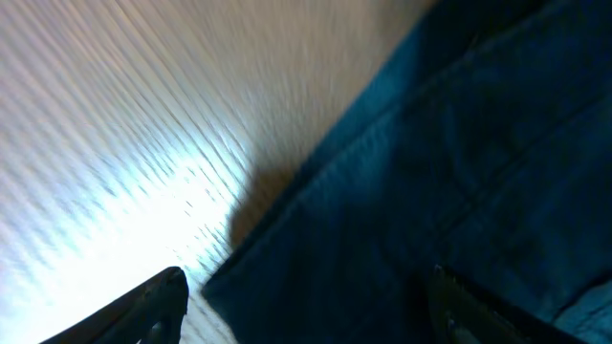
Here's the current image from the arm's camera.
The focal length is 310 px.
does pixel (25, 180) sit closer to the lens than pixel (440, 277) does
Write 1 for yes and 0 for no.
0
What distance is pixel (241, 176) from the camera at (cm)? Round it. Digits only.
12
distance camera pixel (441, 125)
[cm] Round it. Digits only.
12
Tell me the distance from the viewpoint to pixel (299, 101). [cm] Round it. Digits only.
11
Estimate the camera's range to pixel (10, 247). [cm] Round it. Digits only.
12
